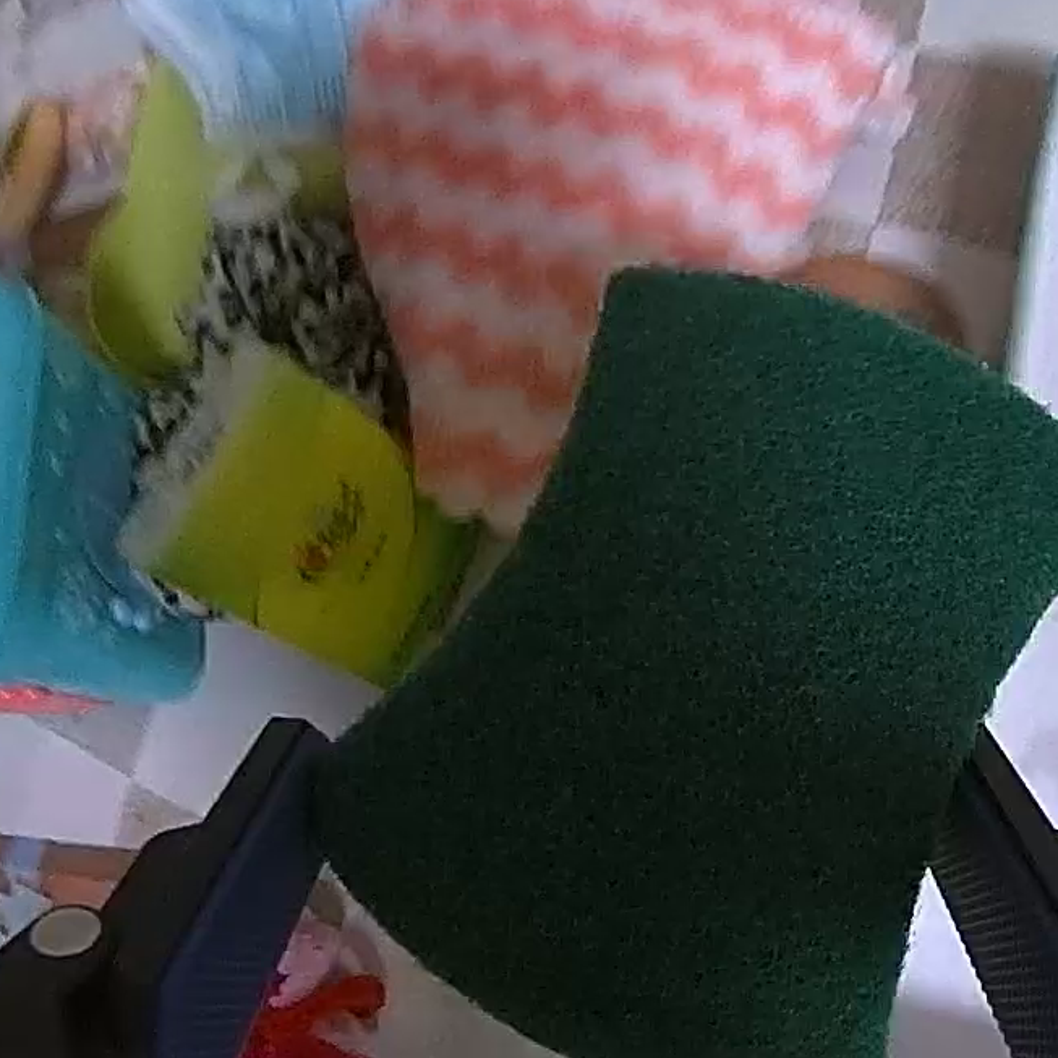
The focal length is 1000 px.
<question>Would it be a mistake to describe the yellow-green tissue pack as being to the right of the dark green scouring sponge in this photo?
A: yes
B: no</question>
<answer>A: yes</answer>
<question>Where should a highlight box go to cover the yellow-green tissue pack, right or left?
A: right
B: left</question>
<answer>B: left</answer>
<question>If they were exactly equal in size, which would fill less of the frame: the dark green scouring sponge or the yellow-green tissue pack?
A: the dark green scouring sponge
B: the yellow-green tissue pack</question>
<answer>B: the yellow-green tissue pack</answer>
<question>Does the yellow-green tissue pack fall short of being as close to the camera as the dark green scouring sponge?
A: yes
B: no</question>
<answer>A: yes</answer>
